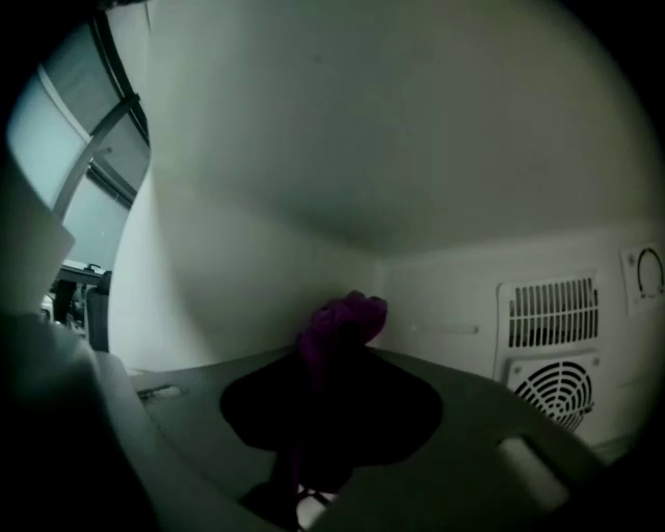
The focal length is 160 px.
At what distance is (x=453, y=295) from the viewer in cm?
11.3

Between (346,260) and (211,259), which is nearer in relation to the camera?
(211,259)

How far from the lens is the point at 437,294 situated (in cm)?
12.2

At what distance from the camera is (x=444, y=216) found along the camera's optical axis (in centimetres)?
8.3

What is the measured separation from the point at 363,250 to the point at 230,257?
106 millimetres

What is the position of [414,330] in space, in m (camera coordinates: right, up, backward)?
(0.073, -0.059, -0.130)

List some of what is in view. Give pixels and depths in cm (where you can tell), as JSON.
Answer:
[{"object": "purple cloth", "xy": [343, 326], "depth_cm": 8.7}, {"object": "fan grille", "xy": [561, 391]}]

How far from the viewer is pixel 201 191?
6.3 cm

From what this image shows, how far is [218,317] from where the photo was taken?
0.070 m

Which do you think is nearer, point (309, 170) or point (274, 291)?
point (309, 170)

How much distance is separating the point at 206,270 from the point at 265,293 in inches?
1.42

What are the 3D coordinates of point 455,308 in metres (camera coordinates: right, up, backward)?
(0.101, -0.034, -0.110)

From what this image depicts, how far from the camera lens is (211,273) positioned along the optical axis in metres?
0.070

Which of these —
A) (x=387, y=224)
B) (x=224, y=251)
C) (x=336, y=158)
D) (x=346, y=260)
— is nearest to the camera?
(x=336, y=158)

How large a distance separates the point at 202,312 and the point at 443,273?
0.173 meters

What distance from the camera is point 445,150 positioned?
0.043m

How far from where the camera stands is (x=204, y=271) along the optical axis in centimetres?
6.8

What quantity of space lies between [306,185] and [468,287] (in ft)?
0.458
